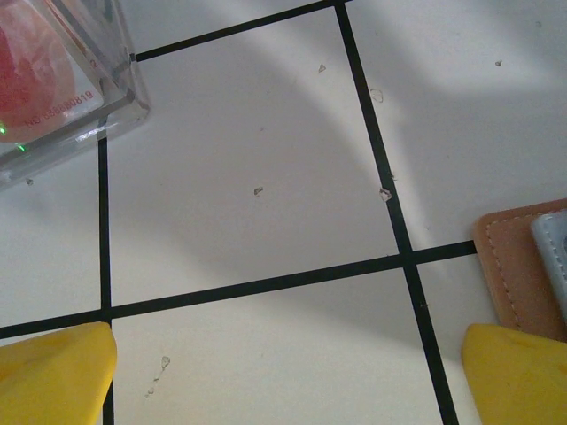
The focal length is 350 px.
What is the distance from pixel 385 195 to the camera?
0.110 metres

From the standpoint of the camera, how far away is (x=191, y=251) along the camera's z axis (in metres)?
0.117

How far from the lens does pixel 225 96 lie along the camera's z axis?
0.427 feet

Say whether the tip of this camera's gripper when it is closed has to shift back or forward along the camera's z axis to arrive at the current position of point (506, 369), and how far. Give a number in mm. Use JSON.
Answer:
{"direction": "back", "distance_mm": 17}

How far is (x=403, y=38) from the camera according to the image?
122 mm

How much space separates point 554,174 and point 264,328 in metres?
0.097

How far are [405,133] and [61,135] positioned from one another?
0.129 metres

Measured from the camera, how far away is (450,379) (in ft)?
0.307

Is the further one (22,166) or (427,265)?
(22,166)

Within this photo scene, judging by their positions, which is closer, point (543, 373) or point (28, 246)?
point (543, 373)

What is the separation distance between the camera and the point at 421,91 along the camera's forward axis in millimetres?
116

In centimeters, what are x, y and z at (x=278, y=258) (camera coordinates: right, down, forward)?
(-0.1, 1.4, 11.1)

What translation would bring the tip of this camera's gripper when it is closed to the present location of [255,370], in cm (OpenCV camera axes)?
(-0.9, 1.2, 1.0)

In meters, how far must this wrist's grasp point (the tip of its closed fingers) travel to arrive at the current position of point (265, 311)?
0.016

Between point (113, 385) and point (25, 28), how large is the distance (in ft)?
0.381

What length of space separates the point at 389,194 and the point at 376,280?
0.089 feet

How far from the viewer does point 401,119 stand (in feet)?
0.377

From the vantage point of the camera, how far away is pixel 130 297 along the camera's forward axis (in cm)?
11.7

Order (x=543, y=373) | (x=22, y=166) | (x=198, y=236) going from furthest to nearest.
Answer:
(x=22, y=166), (x=198, y=236), (x=543, y=373)

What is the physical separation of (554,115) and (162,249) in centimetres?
13.2

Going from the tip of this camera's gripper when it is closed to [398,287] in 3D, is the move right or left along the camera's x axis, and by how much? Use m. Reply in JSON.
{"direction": "right", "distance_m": 0.033}

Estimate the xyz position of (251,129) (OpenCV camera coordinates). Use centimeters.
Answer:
(-1.1, -3.0, 12.5)

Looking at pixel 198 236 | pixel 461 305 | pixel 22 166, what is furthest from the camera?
pixel 22 166

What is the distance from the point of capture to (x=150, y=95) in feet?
0.450

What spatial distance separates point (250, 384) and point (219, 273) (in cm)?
3.5

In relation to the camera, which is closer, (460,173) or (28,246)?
(460,173)

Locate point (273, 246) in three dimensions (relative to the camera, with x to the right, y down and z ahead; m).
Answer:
(-0.003, 0.010, 0.112)
